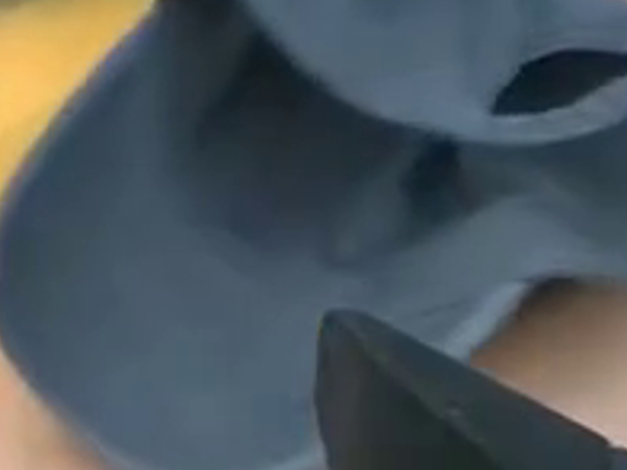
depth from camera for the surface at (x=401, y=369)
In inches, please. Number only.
3.7

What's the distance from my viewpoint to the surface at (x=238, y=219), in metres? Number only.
0.411

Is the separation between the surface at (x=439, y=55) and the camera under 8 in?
No

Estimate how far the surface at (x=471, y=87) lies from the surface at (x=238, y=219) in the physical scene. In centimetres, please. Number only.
9.7

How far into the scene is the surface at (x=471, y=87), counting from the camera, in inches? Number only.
15.9

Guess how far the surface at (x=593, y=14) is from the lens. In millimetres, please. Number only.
415

